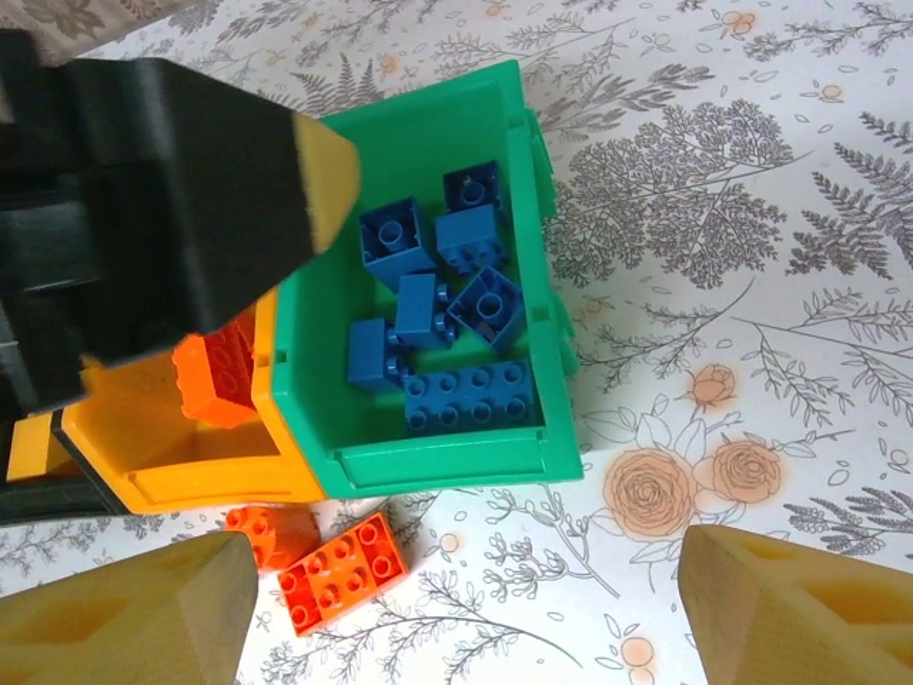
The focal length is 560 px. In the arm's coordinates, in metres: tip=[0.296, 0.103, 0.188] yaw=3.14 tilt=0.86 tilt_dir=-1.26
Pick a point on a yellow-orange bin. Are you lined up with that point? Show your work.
Yellow-orange bin: at (186, 478)
Where the gripper would land if it went straight down: (600, 553)
Offset right in the image: about -0.196 m
Offset up in the image: about 0.039 m
Image right, in the arm's axes = (cos(yaw), sin(yaw)) = (cos(3.14), sin(3.14)) = (-1.000, 0.002)
Image up, in the arm's axes = (-sin(yaw), cos(yaw)) = (-0.002, -1.000)
Move = offset right * image right + offset up * image up = -0.196 * (-1.000, 0.002) + 0.039 * (-0.002, -1.000) = (0.196, -0.039) m
New position = tip + move = (0.296, 0.103) + (0.196, -0.039) = (0.492, 0.064) m
Length of the move = sqrt(0.196^2 + (-0.039)^2) = 0.200 m
Lined up (within 0.02 m)? 0.200 >= 0.02, so no
